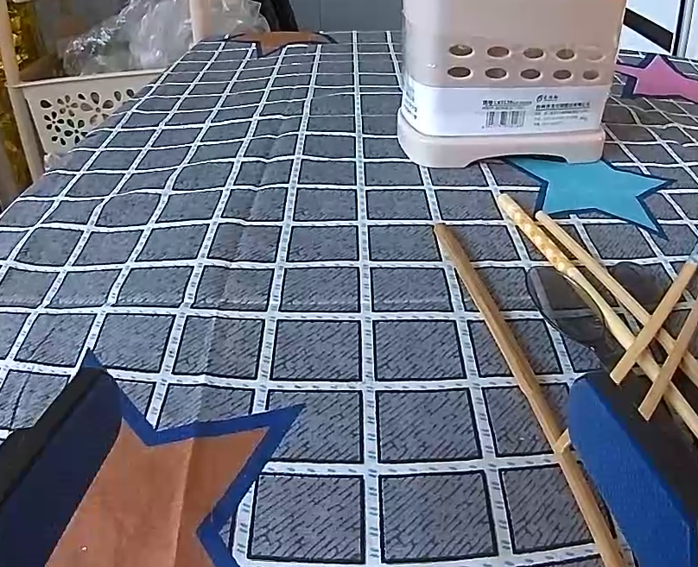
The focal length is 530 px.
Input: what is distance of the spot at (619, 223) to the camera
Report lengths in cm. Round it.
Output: 30 cm.
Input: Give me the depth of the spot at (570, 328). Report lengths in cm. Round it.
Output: 23 cm.
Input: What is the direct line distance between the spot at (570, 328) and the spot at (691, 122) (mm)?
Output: 350 mm.
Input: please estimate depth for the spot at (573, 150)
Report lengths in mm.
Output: 353 mm.
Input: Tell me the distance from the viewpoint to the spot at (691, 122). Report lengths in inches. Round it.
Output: 17 in.
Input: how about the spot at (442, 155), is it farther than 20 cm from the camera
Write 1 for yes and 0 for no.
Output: 1
